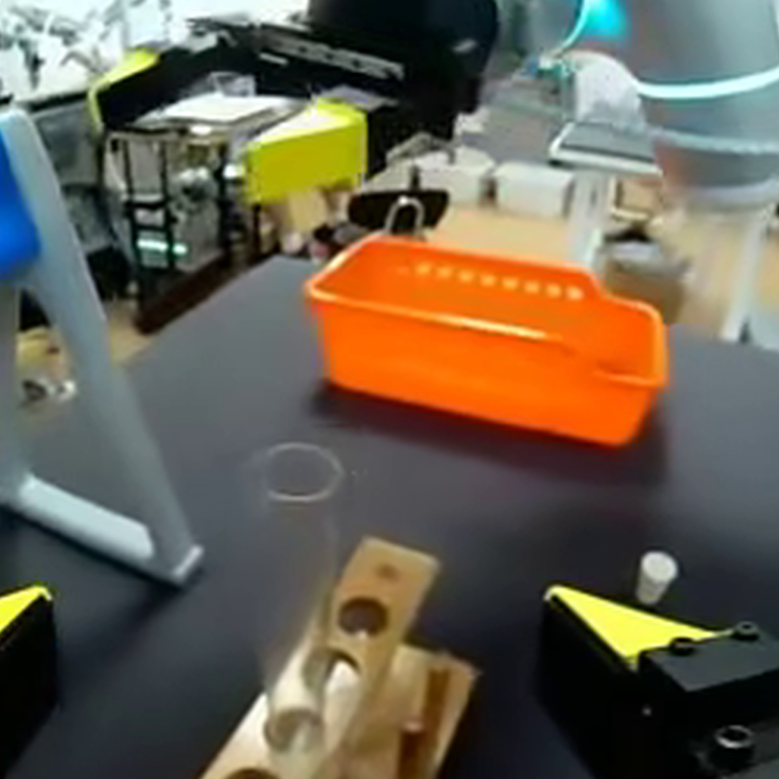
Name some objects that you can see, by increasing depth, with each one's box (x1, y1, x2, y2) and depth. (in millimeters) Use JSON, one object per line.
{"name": "small white cap", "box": [635, 550, 678, 606], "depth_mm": 336}
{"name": "orange plastic basket", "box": [305, 236, 666, 446], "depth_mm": 467}

